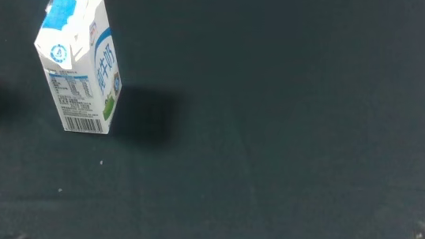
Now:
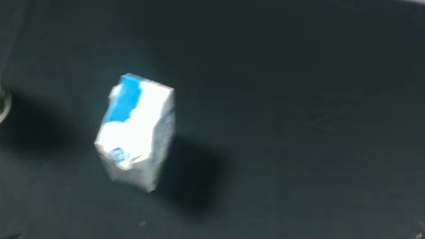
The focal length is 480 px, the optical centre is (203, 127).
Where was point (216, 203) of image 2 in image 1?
[176, 132]
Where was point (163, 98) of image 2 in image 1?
[97, 3]
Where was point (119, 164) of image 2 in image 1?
[61, 65]
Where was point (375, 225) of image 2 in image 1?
[338, 125]
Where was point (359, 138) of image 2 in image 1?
[302, 62]
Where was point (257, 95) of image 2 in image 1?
[198, 46]
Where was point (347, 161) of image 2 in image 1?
[296, 80]
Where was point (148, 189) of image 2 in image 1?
[104, 129]
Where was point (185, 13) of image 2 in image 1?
[117, 0]
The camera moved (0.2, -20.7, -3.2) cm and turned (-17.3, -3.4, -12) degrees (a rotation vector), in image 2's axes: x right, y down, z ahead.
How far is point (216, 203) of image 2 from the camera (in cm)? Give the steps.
Same point in image 1: (176, 132)
Lens distortion: small
Corrected for the turn = (176, 132) rotated by (17.3, 3.4, 12) degrees = (219, -19)
Disparity in y = -19 - 203 = -222 px
Pixels from centre = -19 - 127 = -146 px
Depth = (focal length * move down - pixels from centre * move ahead) / disparity = (480 * (-20.7) - (-146) * (-3.2)) / (-222) = (-9936 - 467.2) / (-222) = -10403.2 / (-222) = 46.9 cm
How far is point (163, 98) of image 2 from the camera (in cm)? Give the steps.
Same point in image 1: (97, 3)
Lens distortion: small
Corrected for the turn = (97, 3) rotated by (17.3, 3.4, 12) degrees = (162, -187)
Disparity in y = -187 - 98 = -285 px
Pixels from centre = -187 - 127 = -314 px
Depth = (focal length * move down - pixels from centre * move ahead) / disparity = (480 * (-20.7) - (-314) * (-3.2)) / (-285) = (-9936 - 1004.8) / (-285) = -10940.8 / (-285) = 38.4 cm
